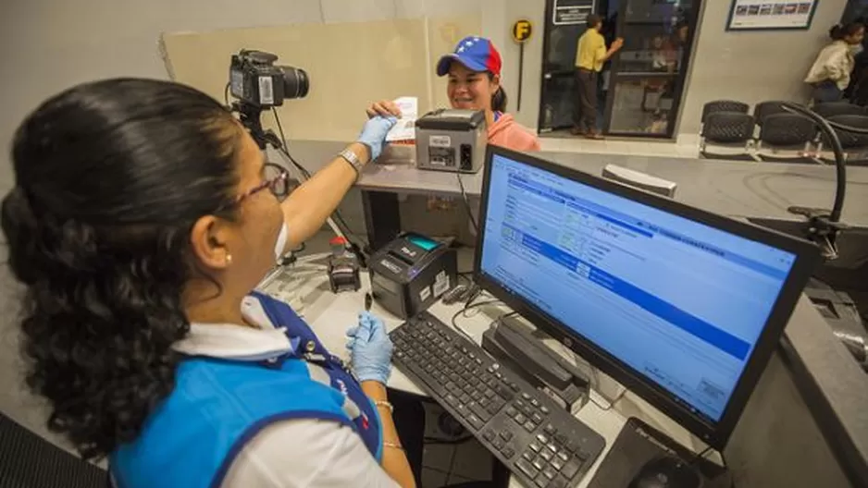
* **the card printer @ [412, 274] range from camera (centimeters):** 103.8
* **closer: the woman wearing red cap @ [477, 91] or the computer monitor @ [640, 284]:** computer monitor
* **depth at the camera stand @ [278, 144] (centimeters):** 117.0
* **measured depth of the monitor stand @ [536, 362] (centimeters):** 90.3
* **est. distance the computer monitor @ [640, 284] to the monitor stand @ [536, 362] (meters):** 0.241
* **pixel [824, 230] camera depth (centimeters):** 83.5
